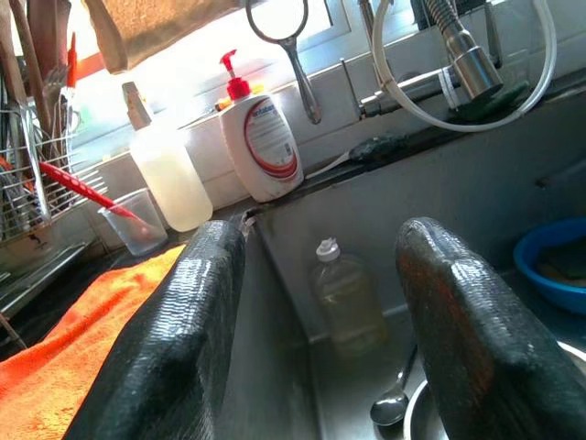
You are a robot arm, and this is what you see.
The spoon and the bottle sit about 5.0 inches from each other.
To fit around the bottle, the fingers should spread 2.9 inches.
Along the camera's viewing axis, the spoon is 15.7 inches out.
